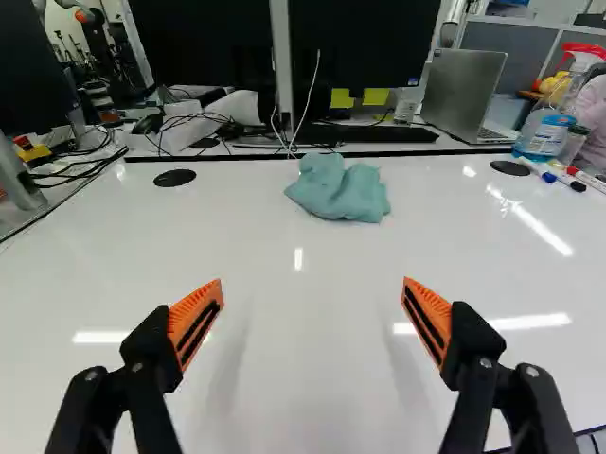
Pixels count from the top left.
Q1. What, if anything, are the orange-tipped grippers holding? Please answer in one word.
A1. Nothing

Q2. How far does the spot at (x=176, y=122) lie from the point of view of this shot, in metres?
A2. Roughly 0.584 m.

Q3. When you look at this picture and think about how far things are from the camera, which would you say is nearer, the laptop at (x=465, y=94) or the spot at (x=164, y=253)?
A3. The spot at (x=164, y=253).

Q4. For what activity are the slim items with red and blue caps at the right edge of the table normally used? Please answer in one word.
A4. Writing

Q5. Which is closer: the green towel at (x=343, y=189), the spray bottle at (x=550, y=129)?
A5. The green towel.

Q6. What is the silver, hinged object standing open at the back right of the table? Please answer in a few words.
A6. An open laptop

